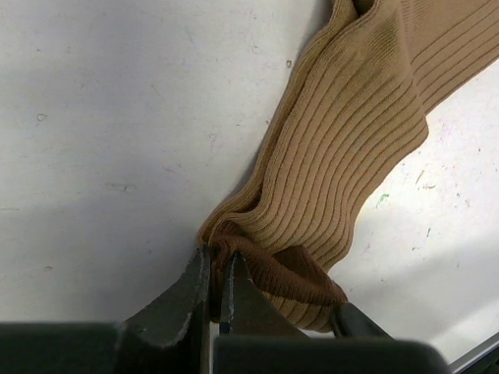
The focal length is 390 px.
Range to the sock near <404, 38> (inches)?
Answer: about 6.2 inches
Relative to my gripper, is the sock near <404, 38> on the left or the right?
Answer: right
